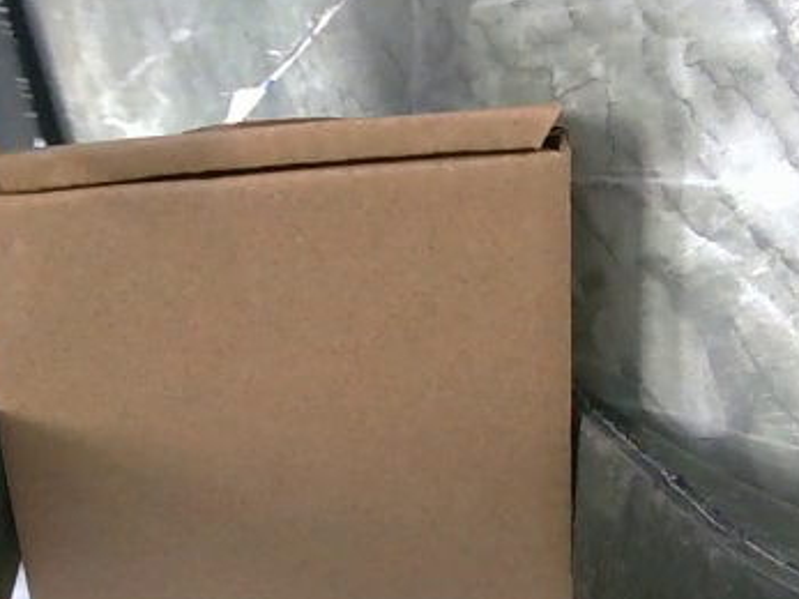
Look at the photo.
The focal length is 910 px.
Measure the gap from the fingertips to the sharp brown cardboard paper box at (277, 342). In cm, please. about 2.7 centimeters
